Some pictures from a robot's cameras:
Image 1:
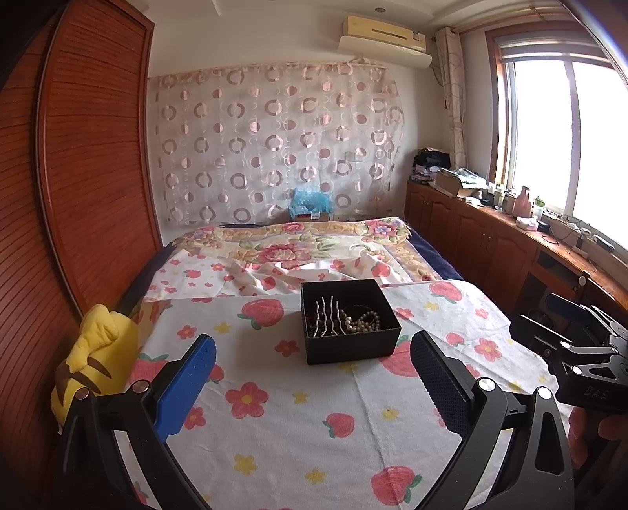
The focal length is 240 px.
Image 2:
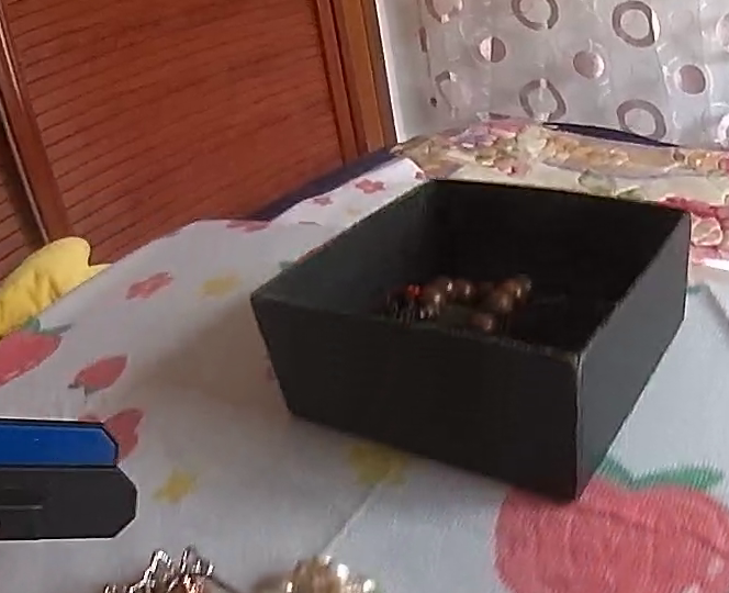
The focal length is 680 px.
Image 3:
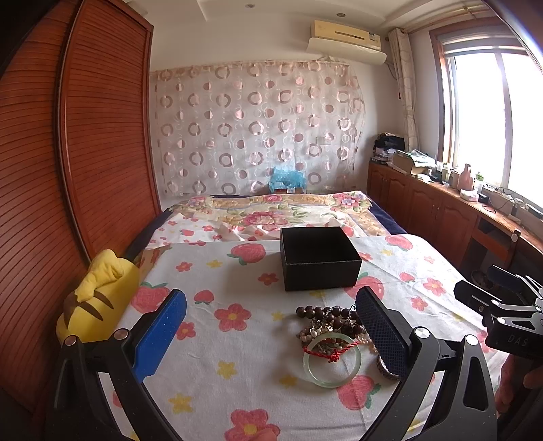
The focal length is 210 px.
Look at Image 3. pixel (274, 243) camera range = 48 cm
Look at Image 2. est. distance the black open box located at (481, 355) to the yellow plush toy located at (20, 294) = 59 cm
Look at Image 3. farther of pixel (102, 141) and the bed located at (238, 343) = Pixel (102, 141)
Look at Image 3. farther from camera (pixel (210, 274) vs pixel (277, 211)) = Pixel (277, 211)
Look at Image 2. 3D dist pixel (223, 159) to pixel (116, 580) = 104 cm
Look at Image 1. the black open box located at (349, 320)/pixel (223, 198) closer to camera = The black open box located at (349, 320)
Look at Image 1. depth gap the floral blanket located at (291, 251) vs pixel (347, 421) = 100 cm
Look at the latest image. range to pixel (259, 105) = 183 cm
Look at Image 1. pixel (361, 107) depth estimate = 177 cm
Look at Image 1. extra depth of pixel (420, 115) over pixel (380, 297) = 149 cm
